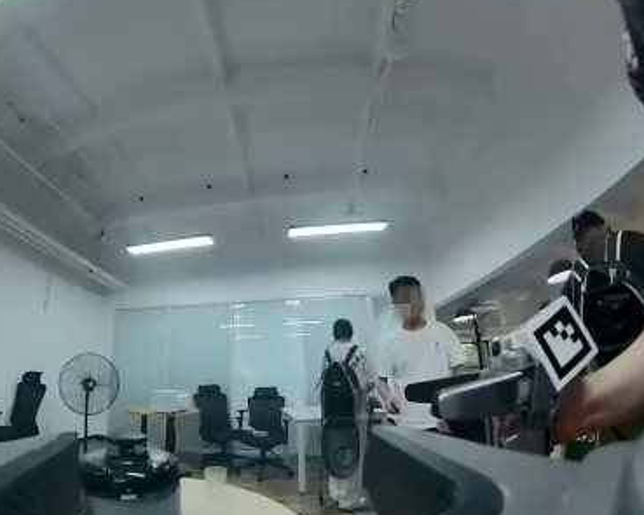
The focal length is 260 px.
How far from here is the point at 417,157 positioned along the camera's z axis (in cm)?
400.5

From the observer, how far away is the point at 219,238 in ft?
15.385

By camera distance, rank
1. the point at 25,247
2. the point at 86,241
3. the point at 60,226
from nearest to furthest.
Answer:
the point at 25,247 < the point at 60,226 < the point at 86,241

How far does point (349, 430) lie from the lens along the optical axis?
2.029 m

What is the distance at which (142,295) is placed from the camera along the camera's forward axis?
13.369 feet

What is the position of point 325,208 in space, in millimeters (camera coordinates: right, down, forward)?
(70, -812, 4526)

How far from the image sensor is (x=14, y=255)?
6.377 ft

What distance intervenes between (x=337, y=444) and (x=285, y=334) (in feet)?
7.871

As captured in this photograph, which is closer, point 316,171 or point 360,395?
point 360,395

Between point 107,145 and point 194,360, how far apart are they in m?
3.500

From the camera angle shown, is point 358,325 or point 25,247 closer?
point 25,247

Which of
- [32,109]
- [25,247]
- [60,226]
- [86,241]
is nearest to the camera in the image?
[32,109]

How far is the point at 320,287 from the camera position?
184.55 inches

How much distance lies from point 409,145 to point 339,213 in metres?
1.552

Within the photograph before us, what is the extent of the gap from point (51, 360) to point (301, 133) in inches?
186.35

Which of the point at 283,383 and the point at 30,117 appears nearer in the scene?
the point at 30,117

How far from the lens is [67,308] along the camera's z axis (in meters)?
2.791

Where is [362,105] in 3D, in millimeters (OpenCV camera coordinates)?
(543, -1793, 3123)

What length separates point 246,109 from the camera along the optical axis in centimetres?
283.4

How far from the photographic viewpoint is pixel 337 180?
4243mm

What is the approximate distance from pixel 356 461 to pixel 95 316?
15.475 feet

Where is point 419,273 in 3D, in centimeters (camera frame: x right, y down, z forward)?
(183.5, 25.6, 509.1)

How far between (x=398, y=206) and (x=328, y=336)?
8.293 ft
